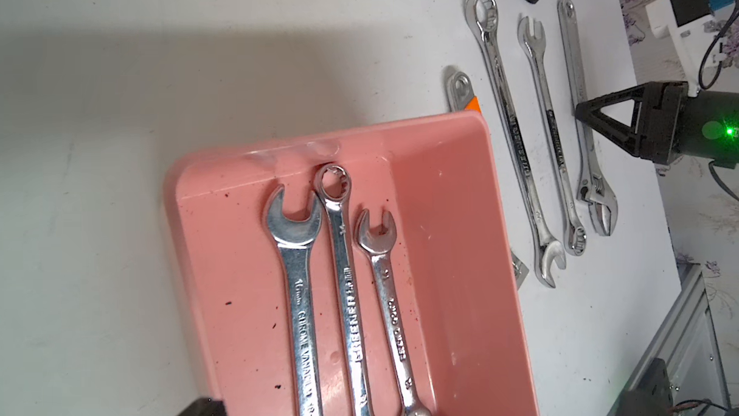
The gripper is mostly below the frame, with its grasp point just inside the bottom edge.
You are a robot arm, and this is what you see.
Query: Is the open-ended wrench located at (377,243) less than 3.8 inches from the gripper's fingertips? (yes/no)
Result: no
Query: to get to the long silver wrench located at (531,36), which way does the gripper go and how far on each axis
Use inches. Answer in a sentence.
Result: Head 4.2 inches to the right, 0.9 inches up and 14.6 inches forward.
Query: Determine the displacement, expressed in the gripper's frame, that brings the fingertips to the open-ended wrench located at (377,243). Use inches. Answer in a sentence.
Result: In the end effector's own frame, reaching the open-ended wrench located at (377,243) takes a move of 1.3 inches to the left, 2.5 inches down and 6.1 inches forward.
